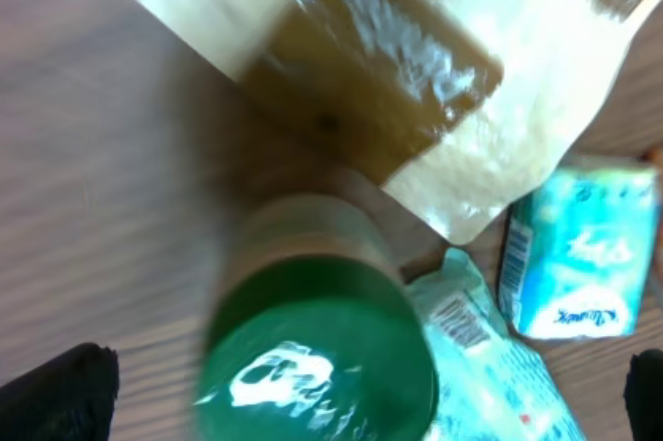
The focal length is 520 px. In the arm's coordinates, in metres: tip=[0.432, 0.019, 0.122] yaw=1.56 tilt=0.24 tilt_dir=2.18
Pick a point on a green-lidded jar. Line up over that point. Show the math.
Green-lidded jar: pixel (318, 371)
Going straight down, the gripper lands at: (347, 262)
Error right in the picture ~ -0.010 m
Error up in the picture ~ -0.023 m
Picture right, in the arm's axes = (cos(yaw), sin(yaw)) = (cos(1.56), sin(1.56)) = (0.011, 1.000)
Picture up, in the arm's axes = (-sin(yaw), cos(yaw)) = (-1.000, 0.011)
Move = error right * picture right + error up * picture up = -0.010 * (0.011, 1.000) + (-0.023) * (-1.000, 0.011) = (0.023, -0.010) m
New position = tip + move = (0.432, 0.019) + (0.023, -0.010) = (0.455, 0.009) m
Distance to move = sqrt(0.023**2 + (-0.010)**2) = 0.025 m
Lined up before the move (within 0.02 m)? 0.025 >= 0.02, so no
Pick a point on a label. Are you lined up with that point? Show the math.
Label: pixel (371, 76)
Going straight down, the gripper lands at: (347, 262)
Error right in the picture ~ 0.015 m
Error up in the picture ~ 0.046 m
Picture right, in the arm's axes = (cos(yaw), sin(yaw)) = (cos(1.56), sin(1.56)) = (0.011, 1.000)
Picture up, in the arm's axes = (-sin(yaw), cos(yaw)) = (-1.000, 0.011)
Move = error right * picture right + error up * picture up = 0.015 * (0.011, 1.000) + 0.046 * (-1.000, 0.011) = (-0.046, 0.016) m
New position = tip + move = (0.432, 0.019) + (-0.046, 0.016) = (0.386, 0.035) m
Distance to move = sqrt((-0.046)**2 + 0.016**2) = 0.049 m
Lined up (within 0.02 m)? 0.049 >= 0.02, so no
